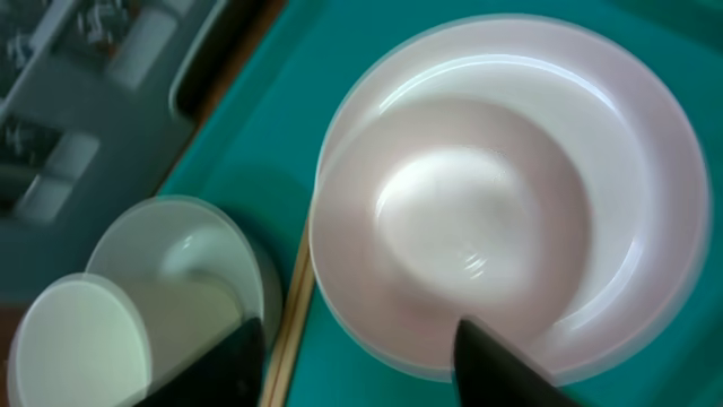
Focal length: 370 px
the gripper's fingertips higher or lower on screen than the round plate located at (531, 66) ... lower
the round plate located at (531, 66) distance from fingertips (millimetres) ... 174
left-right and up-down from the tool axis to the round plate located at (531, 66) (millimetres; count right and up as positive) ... [92, 56]
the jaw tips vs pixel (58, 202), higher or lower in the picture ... lower
